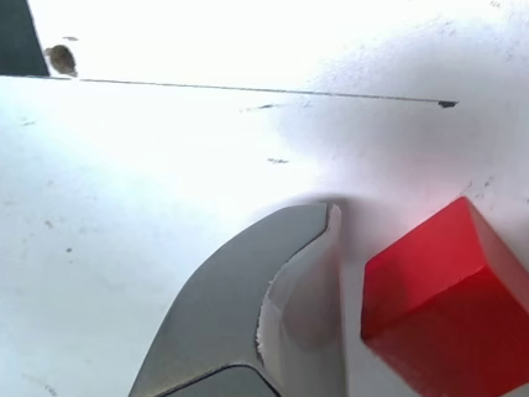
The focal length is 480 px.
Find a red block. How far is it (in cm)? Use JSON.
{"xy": [455, 317], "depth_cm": 11.9}
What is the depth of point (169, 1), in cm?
12.9
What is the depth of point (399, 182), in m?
0.148
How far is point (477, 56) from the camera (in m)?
0.127
